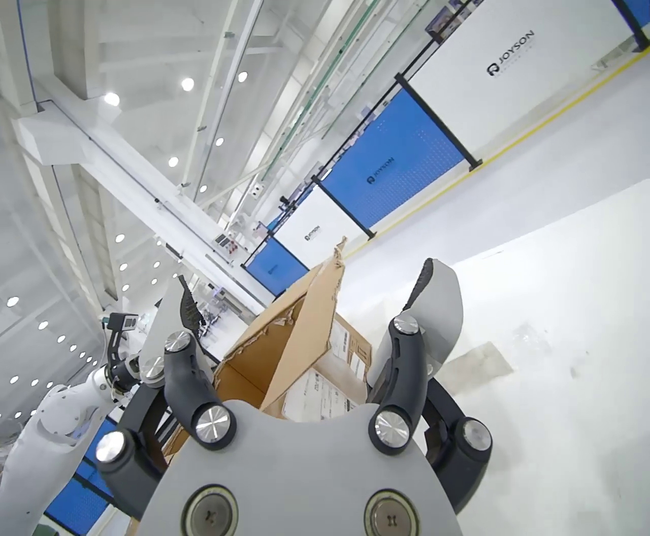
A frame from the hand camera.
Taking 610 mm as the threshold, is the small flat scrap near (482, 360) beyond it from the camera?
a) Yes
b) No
b
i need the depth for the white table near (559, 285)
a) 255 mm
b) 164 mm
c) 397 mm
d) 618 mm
a
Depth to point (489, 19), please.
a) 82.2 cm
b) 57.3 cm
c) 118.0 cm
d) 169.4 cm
d
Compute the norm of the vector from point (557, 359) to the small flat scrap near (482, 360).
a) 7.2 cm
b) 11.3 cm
a
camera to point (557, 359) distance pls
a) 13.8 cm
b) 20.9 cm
b
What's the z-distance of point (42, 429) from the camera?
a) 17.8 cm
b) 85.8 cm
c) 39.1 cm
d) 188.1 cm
c
